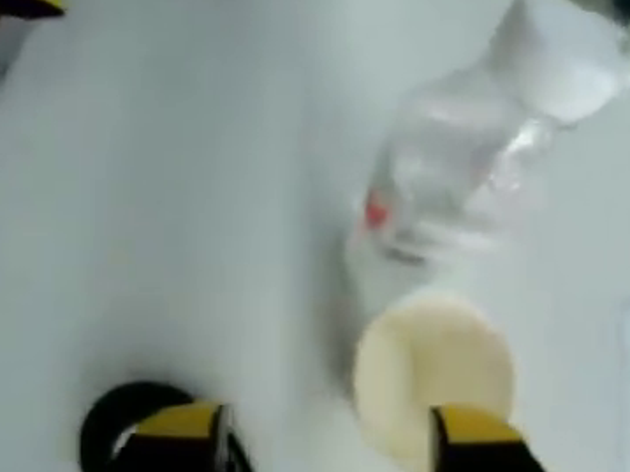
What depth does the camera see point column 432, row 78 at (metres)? about 0.281 m
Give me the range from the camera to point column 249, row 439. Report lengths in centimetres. about 18.3 cm
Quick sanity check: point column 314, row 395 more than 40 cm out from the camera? no
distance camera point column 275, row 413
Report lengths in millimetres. about 190 mm
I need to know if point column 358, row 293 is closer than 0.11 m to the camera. no
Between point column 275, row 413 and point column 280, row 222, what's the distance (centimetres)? about 11.2 cm
